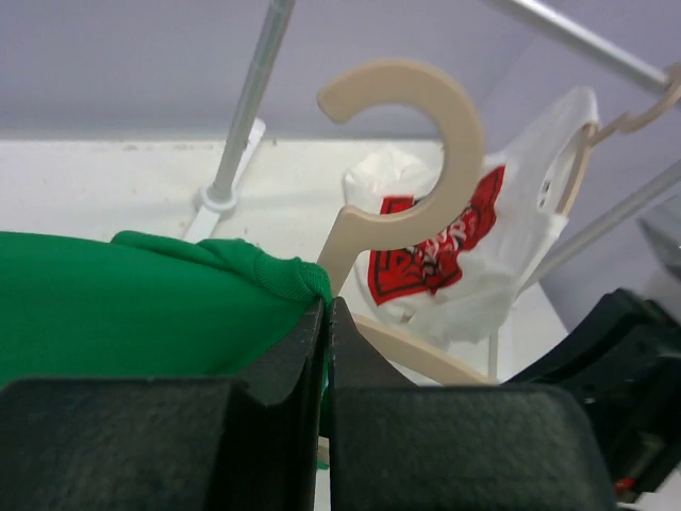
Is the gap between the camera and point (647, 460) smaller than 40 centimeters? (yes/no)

yes

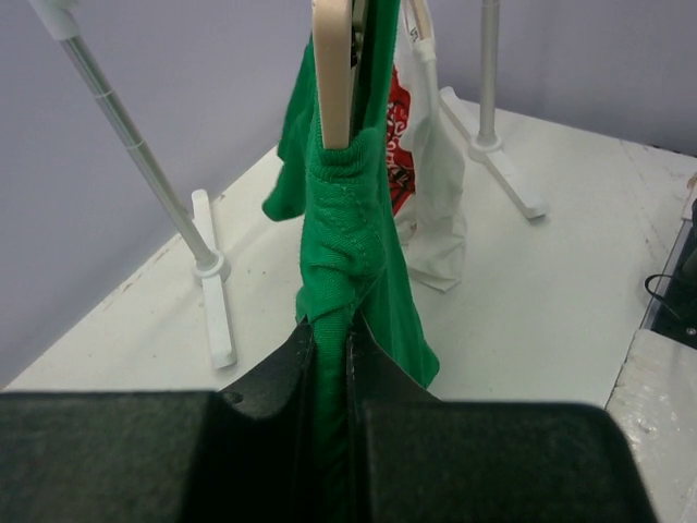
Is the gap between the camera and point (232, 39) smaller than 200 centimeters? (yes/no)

yes

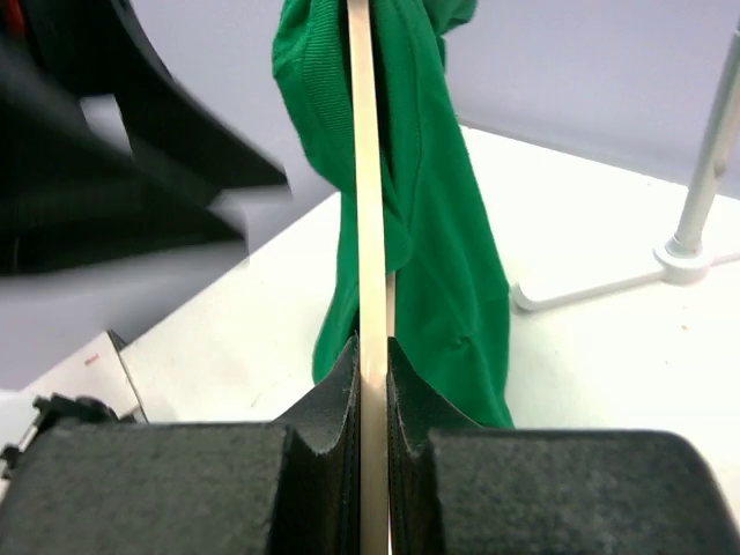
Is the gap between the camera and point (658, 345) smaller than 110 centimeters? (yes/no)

yes

